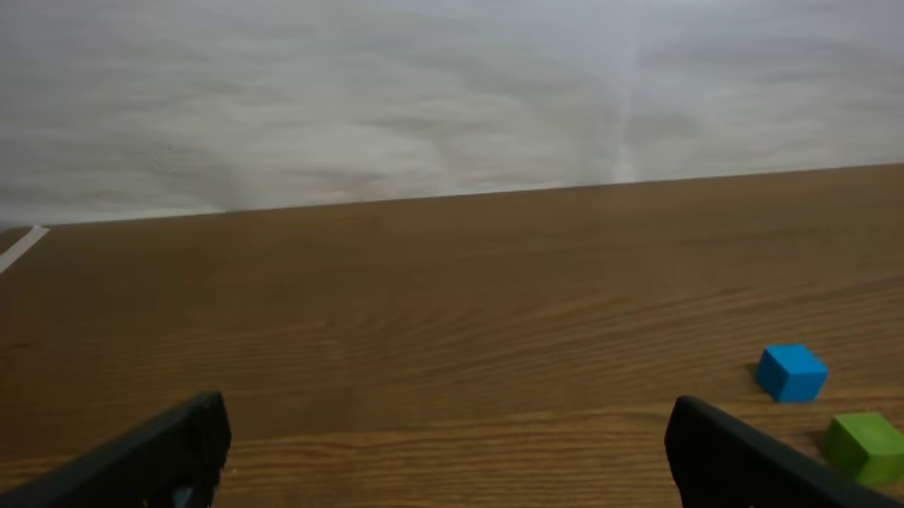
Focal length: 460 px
Along the gripper's pointing direction, the blue cube at (793, 373) lies ahead of the fingertips by 17.2 centimeters.
Relative to where the jaws point in the wrist view, the bright green cube at (865, 443) is 12.8 centimeters down.
The bright green cube at (865, 443) appears at a camera distance of 24.8 centimeters.
To bring the tool in line with the bright green cube at (865, 443), nudge it right.
The lateral move that lines the hand up with the blue cube at (793, 373) is 21.7 centimeters to the right.
